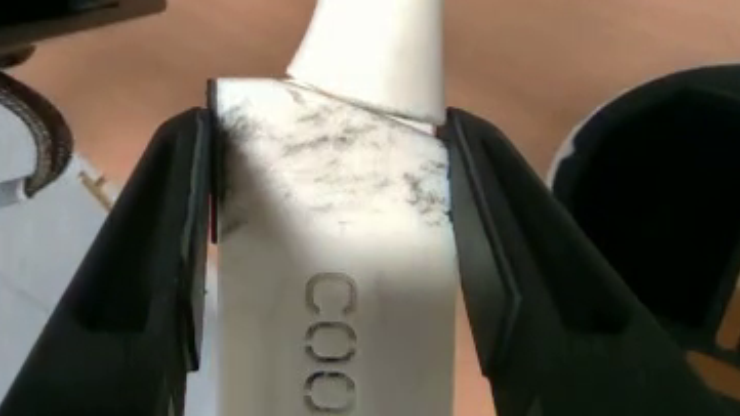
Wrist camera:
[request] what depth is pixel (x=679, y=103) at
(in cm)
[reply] 27 centimeters.
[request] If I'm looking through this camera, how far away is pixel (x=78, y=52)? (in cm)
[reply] 70 centimeters.
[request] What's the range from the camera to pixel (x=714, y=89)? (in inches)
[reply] 11 inches.
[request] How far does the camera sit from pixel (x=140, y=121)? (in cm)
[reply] 60 centimeters.
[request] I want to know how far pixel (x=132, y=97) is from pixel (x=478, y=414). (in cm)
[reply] 44 centimeters.
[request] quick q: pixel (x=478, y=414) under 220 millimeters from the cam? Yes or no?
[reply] No.
